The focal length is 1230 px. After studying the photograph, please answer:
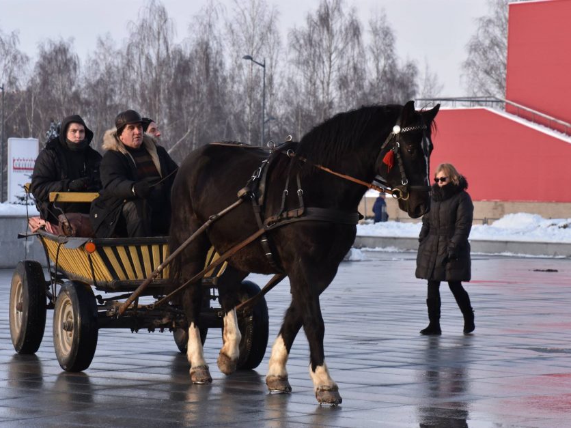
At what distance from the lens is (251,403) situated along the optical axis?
25.5 ft

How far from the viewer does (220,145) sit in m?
9.43

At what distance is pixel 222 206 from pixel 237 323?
99cm

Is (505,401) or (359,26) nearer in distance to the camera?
(505,401)

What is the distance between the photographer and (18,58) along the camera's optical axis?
249ft

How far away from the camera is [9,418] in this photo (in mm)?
7043

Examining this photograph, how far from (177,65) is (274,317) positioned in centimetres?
5875

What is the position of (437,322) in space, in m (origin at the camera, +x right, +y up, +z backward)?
(1.57, -1.12, -12.74)

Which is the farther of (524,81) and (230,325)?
(524,81)

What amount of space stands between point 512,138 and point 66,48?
37464 millimetres

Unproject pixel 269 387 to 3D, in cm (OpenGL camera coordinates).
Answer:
(-11, -115, -818)

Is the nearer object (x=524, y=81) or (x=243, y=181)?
(x=243, y=181)

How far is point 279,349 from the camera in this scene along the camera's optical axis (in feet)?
27.3

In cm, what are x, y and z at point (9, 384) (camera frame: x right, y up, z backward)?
(-190, -117, -847)

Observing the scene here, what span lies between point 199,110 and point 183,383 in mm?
64682

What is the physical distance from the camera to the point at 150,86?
71925 mm

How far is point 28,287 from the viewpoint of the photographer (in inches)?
405

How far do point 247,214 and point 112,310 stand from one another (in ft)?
5.11

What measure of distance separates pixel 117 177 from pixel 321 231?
252 centimetres

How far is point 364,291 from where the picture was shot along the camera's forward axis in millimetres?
19091

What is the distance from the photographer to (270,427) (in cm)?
684

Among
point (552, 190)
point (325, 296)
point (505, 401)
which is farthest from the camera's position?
point (552, 190)

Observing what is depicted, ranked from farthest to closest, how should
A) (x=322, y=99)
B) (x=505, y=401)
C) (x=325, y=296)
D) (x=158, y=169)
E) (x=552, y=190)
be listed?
(x=322, y=99), (x=552, y=190), (x=325, y=296), (x=158, y=169), (x=505, y=401)
